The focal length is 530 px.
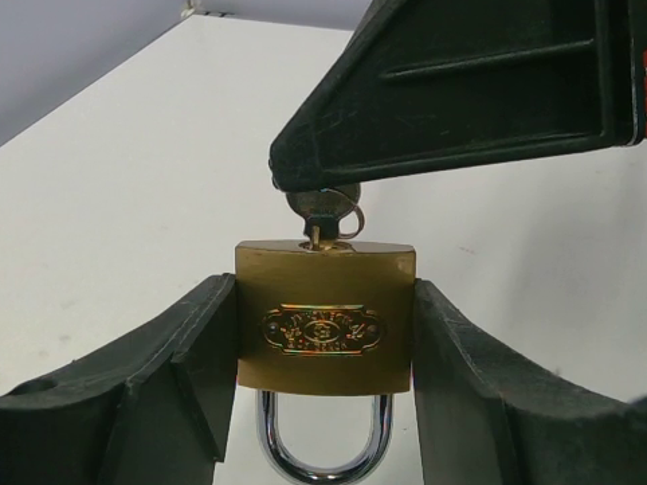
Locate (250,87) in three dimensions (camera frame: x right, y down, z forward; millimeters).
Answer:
(-79, -168, 570)

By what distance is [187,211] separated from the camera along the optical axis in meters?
0.439

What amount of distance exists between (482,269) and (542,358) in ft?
0.241

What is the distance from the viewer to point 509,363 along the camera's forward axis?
8.7 cm

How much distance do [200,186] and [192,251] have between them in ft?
0.261

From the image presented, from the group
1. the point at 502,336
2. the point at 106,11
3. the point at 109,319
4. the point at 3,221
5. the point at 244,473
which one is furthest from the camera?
the point at 106,11

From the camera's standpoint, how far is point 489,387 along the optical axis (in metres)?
0.076

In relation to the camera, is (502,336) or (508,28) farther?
(502,336)

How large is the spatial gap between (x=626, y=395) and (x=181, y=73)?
1.801ft

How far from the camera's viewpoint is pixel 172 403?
0.094 m

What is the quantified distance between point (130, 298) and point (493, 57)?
32.4 cm

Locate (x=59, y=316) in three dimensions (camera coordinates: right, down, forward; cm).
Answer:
(-18.7, 5.2, 37.8)

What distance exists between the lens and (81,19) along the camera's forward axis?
0.646m

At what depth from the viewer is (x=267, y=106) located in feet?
1.765

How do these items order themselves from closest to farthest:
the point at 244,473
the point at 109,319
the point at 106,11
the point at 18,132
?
the point at 244,473, the point at 109,319, the point at 18,132, the point at 106,11

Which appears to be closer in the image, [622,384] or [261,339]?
[261,339]

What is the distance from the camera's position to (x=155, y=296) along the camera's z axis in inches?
14.91

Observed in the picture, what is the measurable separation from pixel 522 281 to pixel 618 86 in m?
0.240

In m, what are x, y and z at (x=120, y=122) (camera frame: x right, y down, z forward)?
(-0.214, -0.126, 0.556)

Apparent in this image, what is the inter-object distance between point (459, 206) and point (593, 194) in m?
0.101

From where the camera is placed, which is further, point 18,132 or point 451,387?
point 18,132

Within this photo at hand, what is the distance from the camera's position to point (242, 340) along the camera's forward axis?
0.140 metres

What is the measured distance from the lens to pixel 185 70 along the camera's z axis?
2.035ft
